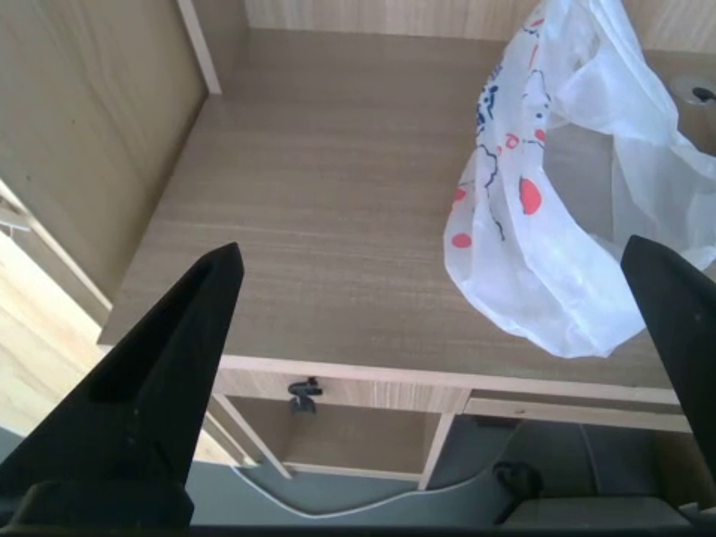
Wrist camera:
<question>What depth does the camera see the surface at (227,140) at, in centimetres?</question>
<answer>The depth is 53.8 centimetres.</answer>
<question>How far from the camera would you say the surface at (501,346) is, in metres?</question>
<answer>It's about 0.390 metres away.</answer>
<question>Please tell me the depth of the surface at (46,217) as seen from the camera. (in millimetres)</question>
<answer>Close to 382 millimetres.</answer>
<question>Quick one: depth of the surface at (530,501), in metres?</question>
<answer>That's 0.936 metres.</answer>
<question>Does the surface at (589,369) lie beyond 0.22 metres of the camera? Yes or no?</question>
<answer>yes</answer>
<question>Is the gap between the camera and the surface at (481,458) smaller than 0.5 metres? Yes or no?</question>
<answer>no</answer>
